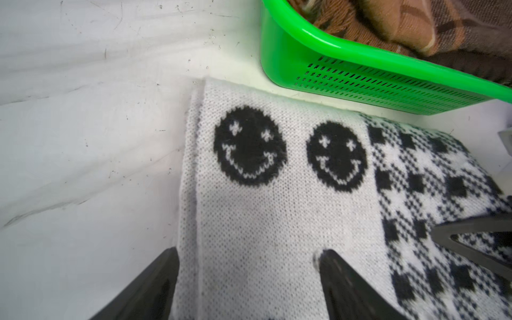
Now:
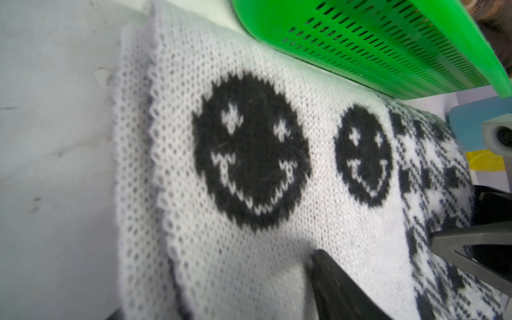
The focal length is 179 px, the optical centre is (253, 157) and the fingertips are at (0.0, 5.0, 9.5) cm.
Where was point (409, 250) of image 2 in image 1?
[385, 234]
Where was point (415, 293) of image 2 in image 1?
[391, 270]
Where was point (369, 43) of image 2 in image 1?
[355, 78]
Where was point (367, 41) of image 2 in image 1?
[352, 77]
